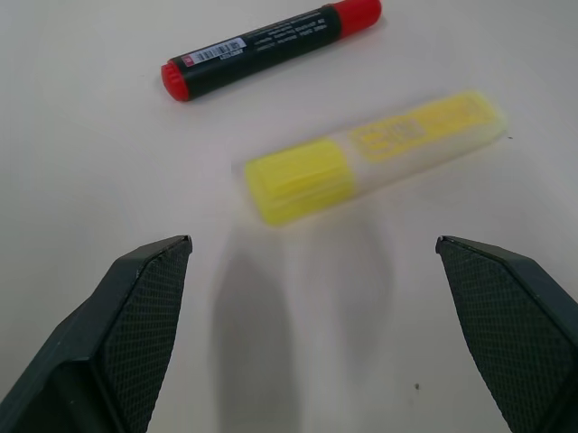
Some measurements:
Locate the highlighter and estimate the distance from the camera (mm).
(x=369, y=153), 137 millimetres
